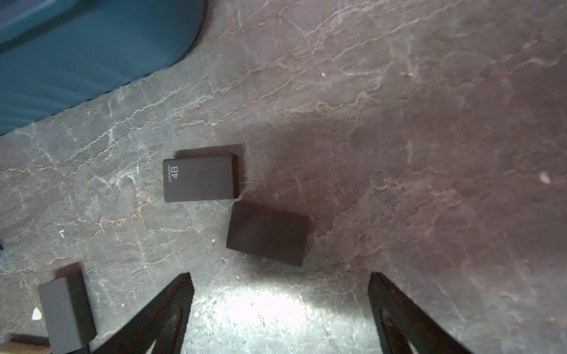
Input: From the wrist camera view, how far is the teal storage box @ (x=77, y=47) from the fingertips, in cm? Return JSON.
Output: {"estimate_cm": 13.7}
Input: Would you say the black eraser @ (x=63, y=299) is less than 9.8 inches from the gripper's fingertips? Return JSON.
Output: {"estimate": true}
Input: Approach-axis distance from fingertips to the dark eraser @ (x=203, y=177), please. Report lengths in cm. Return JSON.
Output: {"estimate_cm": 4.1}
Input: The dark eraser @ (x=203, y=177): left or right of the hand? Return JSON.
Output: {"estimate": "left"}
